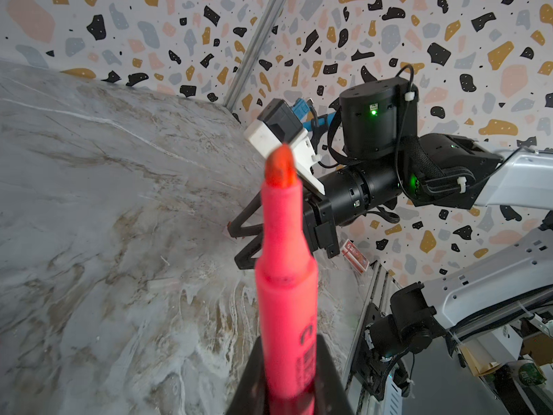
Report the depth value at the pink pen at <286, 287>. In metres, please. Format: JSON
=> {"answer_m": 0.051}
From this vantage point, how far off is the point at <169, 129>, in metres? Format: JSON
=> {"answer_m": 0.551}
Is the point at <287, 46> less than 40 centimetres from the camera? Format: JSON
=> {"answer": false}
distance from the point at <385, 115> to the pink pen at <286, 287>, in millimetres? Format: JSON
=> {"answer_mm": 221}
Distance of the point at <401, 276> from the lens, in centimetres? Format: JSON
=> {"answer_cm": 70.6}
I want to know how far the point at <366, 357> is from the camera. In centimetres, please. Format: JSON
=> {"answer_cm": 41.5}
